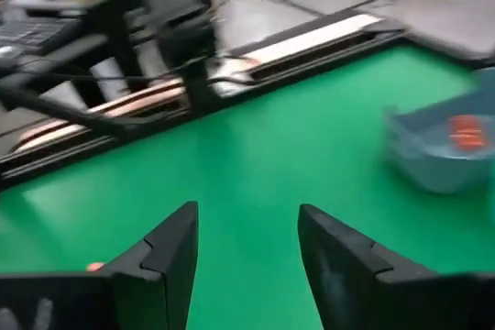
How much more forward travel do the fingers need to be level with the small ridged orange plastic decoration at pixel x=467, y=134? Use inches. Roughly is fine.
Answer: 9 inches
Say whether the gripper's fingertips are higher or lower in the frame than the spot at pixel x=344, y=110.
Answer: Lower
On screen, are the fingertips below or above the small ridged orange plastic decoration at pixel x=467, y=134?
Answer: Below
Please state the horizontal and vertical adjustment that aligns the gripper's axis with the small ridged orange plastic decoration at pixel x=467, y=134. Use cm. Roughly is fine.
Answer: Right 27 centimeters, then down 3 centimeters
